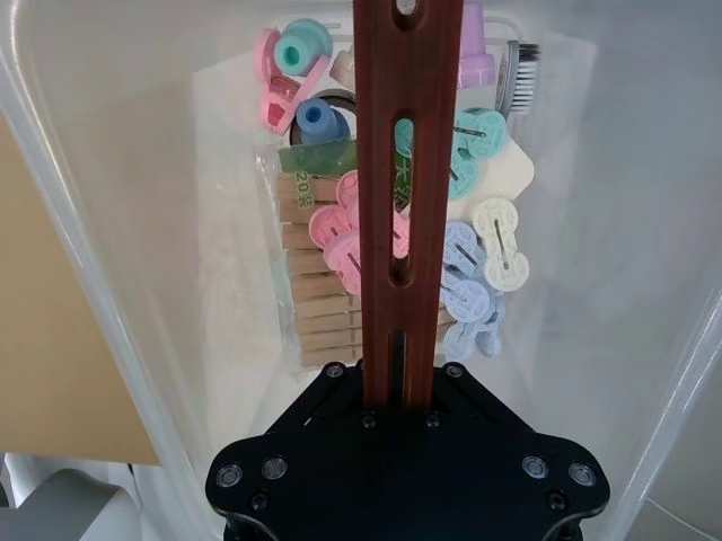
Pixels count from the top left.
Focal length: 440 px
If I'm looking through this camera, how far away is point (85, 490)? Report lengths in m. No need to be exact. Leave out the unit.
0.54
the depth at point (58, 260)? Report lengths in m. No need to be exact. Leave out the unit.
0.43
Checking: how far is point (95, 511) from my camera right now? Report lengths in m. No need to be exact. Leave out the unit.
0.52
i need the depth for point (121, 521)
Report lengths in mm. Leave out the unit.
536
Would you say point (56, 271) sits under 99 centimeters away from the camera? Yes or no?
yes
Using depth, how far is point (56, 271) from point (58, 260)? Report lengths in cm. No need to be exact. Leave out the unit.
1
